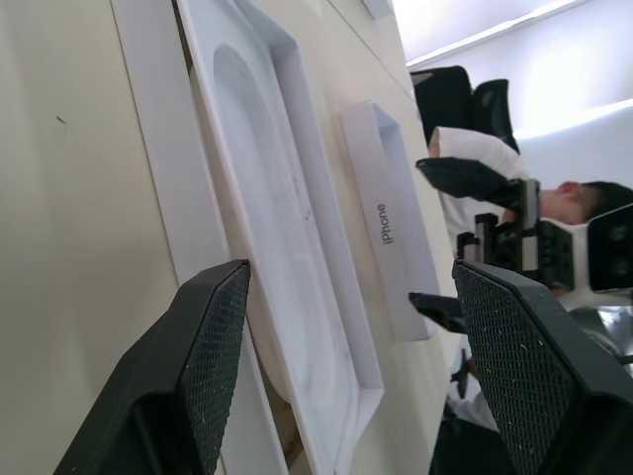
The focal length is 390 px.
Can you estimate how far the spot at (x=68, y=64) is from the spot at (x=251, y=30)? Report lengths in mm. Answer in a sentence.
A string stretched from the spot at (x=251, y=30) to the spot at (x=68, y=64) would measure 85 millimetres.
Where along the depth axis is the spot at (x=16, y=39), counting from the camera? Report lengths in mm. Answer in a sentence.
The range from the camera to the spot at (x=16, y=39) is 96 millimetres.
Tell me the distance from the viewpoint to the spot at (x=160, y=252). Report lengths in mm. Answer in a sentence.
The depth of the spot at (x=160, y=252) is 117 millimetres.
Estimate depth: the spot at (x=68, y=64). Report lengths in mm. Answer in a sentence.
From the viewpoint of this photo, the spot at (x=68, y=64) is 106 millimetres away.
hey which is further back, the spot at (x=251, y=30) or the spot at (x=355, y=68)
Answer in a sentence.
Of the spot at (x=251, y=30) and the spot at (x=355, y=68), the more remote from the camera is the spot at (x=355, y=68).
